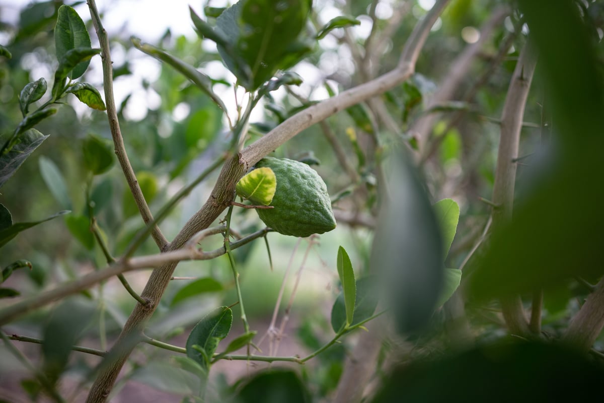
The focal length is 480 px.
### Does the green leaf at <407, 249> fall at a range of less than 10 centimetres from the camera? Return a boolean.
False

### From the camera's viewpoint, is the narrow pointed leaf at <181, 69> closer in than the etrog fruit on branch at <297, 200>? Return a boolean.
True

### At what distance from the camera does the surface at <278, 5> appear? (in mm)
298

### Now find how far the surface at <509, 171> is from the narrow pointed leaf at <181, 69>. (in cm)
39.7

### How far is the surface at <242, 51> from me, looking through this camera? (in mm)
320

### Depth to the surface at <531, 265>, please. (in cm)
21.0

